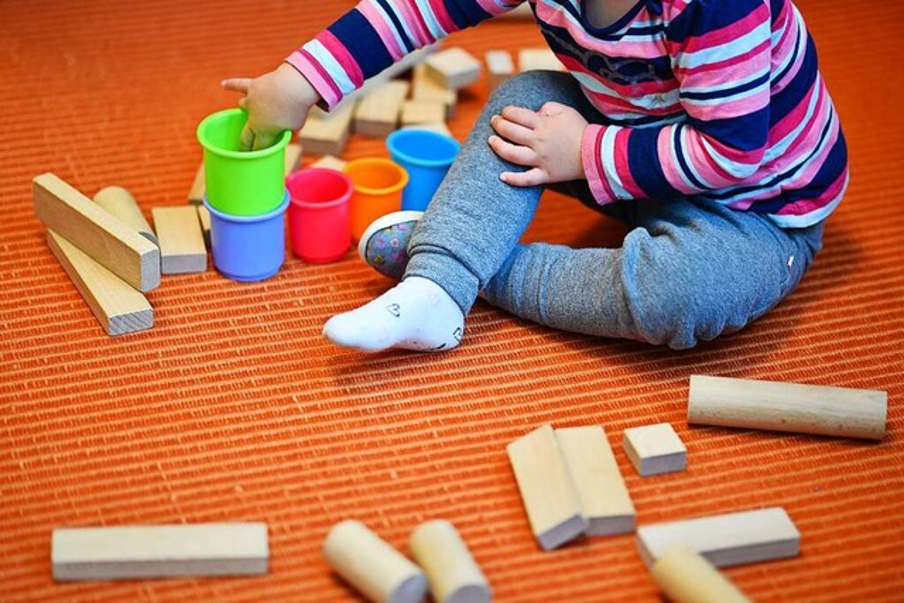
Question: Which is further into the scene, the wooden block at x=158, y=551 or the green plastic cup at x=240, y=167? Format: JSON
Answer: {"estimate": "green plastic cup"}

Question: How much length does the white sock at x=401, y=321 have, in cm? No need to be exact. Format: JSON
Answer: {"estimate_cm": 12}

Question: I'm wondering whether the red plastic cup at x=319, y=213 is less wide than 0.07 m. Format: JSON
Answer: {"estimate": true}

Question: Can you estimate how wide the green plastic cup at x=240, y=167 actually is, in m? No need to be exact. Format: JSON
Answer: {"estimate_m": 0.09}

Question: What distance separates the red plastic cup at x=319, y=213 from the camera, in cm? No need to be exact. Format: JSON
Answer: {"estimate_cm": 171}

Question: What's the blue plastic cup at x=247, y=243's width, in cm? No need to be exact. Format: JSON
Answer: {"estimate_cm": 7}

